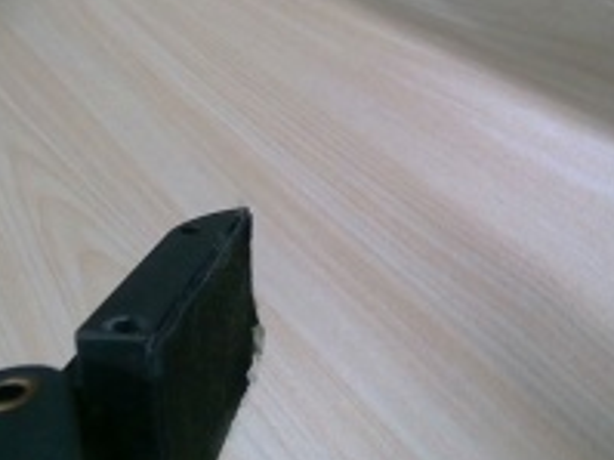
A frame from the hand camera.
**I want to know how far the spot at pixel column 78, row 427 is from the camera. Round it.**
7 centimeters

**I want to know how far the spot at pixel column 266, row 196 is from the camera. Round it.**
23 centimeters

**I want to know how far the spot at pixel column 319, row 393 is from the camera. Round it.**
19 centimeters

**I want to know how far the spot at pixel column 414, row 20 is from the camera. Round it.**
23 centimeters

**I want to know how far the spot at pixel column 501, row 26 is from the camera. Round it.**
21 centimeters

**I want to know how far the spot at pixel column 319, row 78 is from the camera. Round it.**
24 centimeters

